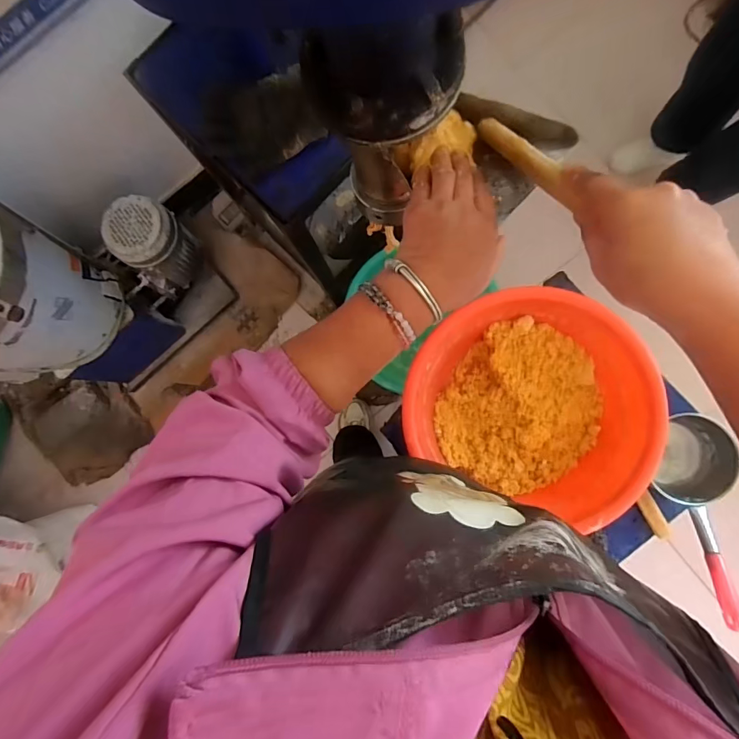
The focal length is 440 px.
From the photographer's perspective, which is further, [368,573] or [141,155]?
[141,155]

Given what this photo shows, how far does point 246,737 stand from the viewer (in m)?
0.146

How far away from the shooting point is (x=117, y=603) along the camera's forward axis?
20.0 centimetres

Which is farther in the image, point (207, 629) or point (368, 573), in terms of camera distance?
point (368, 573)

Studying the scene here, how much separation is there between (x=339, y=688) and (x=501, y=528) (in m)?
0.169

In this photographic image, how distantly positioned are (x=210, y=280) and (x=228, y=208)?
0.247 m

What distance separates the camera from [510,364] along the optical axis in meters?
0.858

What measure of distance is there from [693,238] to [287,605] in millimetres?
318

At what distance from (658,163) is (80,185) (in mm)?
1572

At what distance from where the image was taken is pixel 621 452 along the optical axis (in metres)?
0.790

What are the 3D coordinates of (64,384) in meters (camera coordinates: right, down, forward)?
(-0.943, 0.047, 1.368)

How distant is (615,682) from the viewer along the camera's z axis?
178 mm

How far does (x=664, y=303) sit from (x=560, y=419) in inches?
23.60

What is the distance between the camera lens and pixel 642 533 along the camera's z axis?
87.2 centimetres

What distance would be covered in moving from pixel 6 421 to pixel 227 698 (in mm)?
1586

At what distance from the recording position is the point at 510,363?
2.818 ft

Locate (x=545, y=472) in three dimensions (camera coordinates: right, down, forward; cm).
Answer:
(34.5, 20.2, 86.7)

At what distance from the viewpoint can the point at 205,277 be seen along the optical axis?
1354 millimetres

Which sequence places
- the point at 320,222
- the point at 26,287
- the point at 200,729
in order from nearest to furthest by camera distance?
the point at 200,729 < the point at 26,287 < the point at 320,222

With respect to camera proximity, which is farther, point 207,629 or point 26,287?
point 26,287

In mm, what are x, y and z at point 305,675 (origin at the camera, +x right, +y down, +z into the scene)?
(-22, 106, 154)

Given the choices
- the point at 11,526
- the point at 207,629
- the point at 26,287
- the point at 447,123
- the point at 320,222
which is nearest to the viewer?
the point at 207,629

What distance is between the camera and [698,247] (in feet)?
0.908
